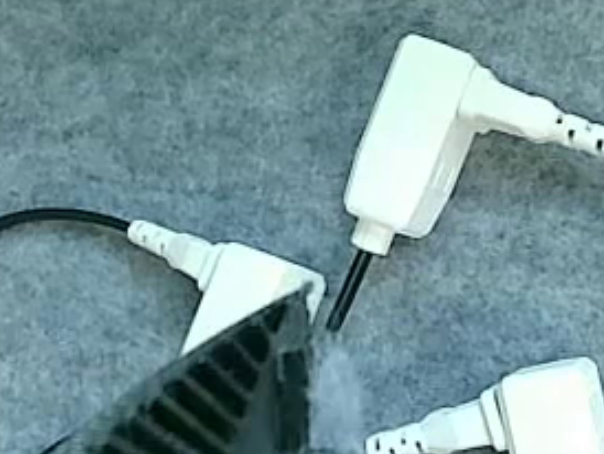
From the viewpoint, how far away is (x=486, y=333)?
0.869 feet

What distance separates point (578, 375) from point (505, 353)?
0.04 metres

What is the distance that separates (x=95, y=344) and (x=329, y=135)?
3.78 inches

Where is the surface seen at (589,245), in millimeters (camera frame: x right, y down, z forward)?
(75, 5, 258)

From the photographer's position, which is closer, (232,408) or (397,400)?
(232,408)

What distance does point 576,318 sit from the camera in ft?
0.84

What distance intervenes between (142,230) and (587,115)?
130 millimetres

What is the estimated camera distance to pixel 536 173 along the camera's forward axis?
265mm

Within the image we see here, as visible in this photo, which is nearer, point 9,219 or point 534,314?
point 534,314

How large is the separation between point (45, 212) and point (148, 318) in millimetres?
48

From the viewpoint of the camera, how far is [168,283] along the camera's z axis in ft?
0.99

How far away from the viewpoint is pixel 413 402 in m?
0.27

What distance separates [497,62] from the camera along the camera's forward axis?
0.27 m

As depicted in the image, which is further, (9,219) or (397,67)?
(9,219)

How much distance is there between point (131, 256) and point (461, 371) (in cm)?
10.7

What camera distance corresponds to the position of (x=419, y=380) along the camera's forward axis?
0.27 m

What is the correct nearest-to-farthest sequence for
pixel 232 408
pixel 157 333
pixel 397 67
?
pixel 232 408
pixel 397 67
pixel 157 333

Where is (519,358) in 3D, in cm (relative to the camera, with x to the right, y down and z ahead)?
(5.7, 3.5, 26.1)

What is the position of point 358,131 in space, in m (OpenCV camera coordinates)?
(0.016, -0.028, 0.285)

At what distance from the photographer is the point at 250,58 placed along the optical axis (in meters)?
0.30

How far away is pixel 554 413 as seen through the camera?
22.9 centimetres

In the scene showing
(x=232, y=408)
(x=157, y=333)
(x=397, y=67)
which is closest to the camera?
(x=232, y=408)

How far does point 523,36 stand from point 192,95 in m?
0.10
